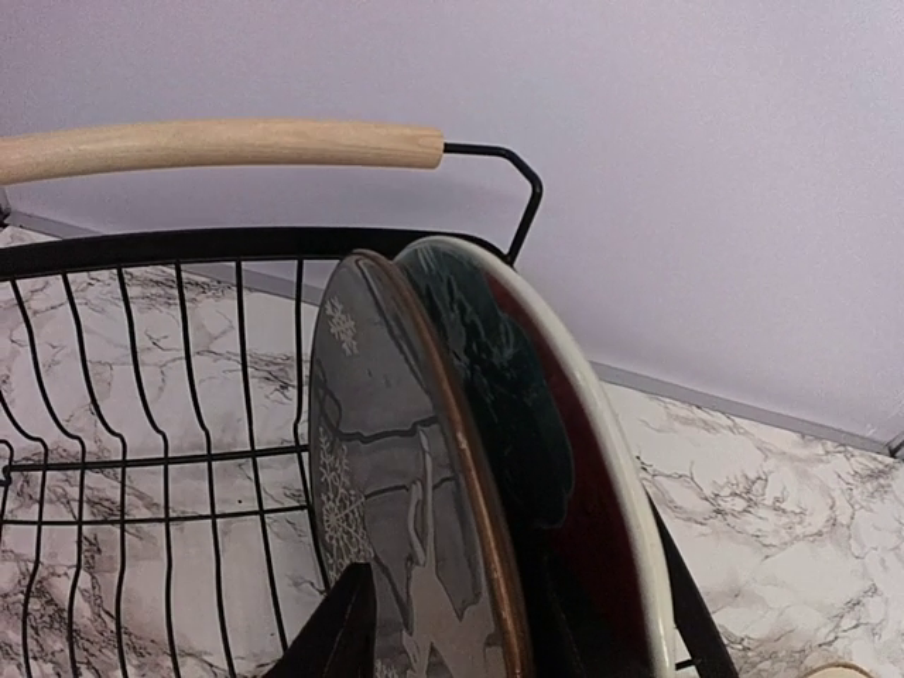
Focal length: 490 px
In the gripper's forward direction, the gap from the tips to the dish rack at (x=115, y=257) measures 99 mm.
Centering the claw on the dish rack means moving it 132 mm left and 43 mm up.
